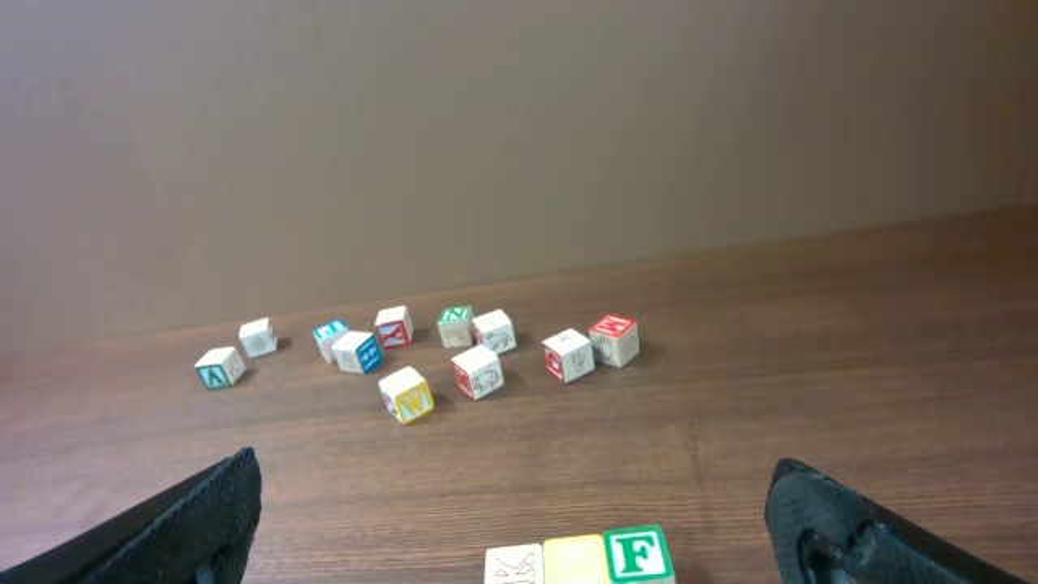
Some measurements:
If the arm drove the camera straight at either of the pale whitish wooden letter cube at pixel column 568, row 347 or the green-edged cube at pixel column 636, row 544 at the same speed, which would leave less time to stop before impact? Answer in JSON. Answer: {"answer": "the green-edged cube"}
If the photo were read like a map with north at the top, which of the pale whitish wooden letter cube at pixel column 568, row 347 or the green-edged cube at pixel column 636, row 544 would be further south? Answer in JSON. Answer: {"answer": "the green-edged cube"}
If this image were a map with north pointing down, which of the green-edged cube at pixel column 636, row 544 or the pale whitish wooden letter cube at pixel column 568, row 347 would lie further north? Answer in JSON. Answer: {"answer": "the green-edged cube"}
